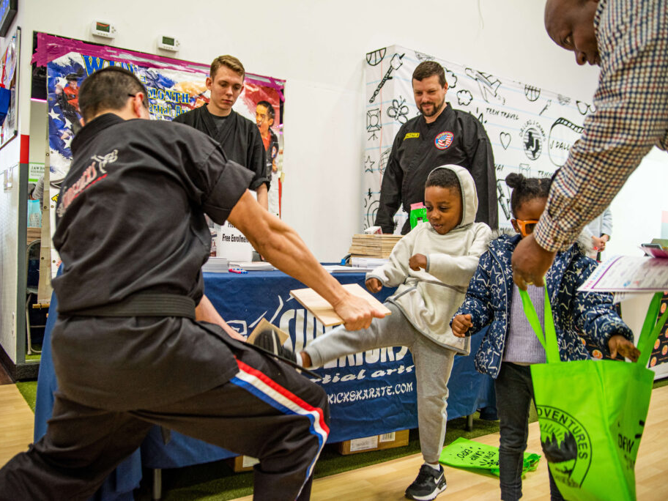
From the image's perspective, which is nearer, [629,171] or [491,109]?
[629,171]

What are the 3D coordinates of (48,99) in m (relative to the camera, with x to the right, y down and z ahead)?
(-1.85, -0.98, 3.29)

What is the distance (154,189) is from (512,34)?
578cm

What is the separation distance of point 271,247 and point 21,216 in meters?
2.92

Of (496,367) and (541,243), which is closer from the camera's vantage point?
(541,243)

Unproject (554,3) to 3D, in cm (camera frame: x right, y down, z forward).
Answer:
(55, -62, 130)

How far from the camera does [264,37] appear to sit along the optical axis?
4.13m

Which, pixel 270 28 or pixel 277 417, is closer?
pixel 277 417

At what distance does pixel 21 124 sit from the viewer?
11.1 ft

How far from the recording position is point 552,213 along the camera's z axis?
1196mm

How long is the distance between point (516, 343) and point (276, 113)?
2989mm

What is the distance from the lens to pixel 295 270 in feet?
4.69

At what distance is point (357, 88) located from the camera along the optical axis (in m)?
4.66

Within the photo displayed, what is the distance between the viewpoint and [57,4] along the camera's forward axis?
3333 millimetres

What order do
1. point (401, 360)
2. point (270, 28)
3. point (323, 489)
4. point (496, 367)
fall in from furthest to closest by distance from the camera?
point (270, 28)
point (401, 360)
point (323, 489)
point (496, 367)

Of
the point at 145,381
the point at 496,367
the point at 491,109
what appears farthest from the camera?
the point at 491,109

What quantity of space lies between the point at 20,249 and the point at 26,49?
1.34 meters

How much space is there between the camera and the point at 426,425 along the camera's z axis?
2170mm

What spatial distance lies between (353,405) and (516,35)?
202 inches

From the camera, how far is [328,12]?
4469mm

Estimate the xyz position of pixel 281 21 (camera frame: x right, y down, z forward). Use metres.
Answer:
(-0.43, -1.87, 4.21)

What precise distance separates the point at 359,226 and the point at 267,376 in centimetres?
356

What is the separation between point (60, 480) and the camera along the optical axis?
127cm
